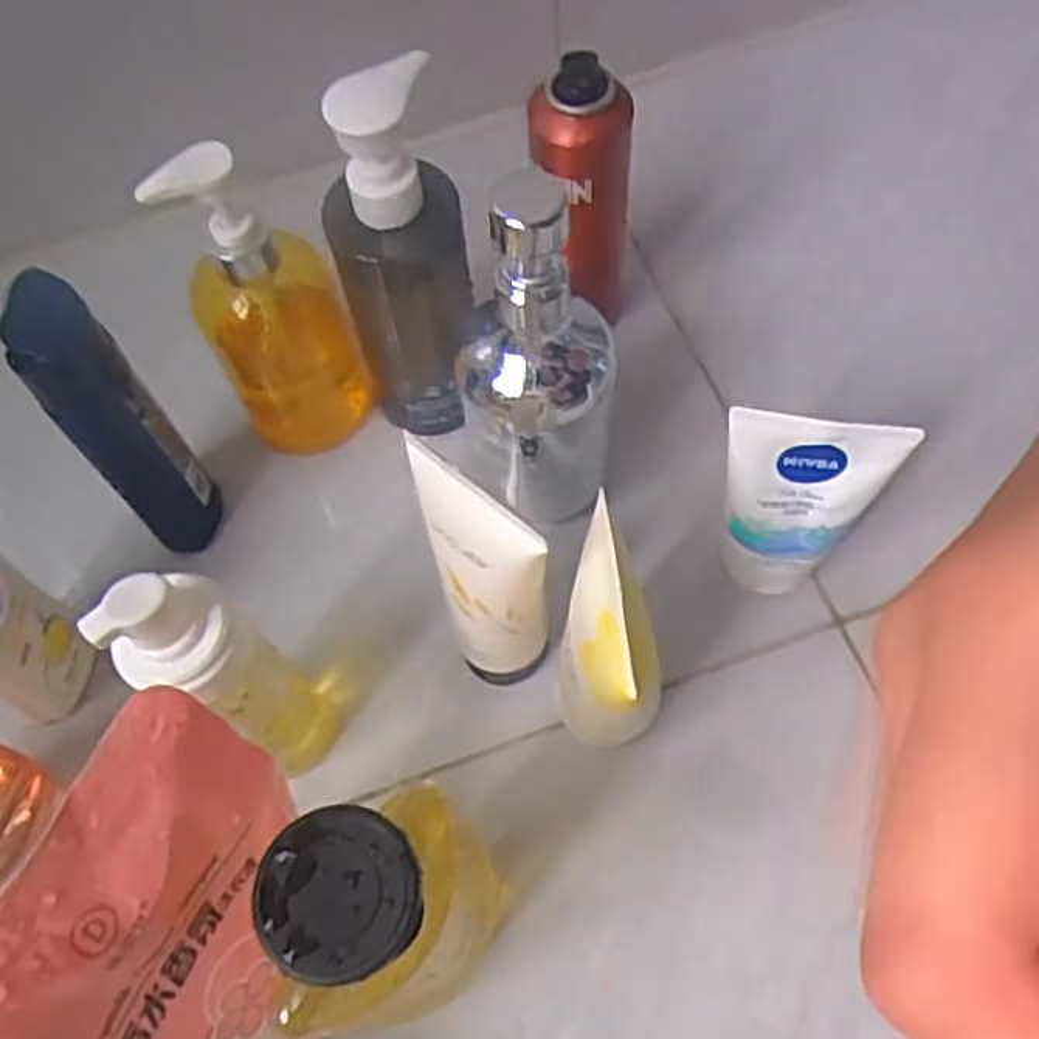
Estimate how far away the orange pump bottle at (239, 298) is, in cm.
48.2
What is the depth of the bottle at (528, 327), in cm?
42.9
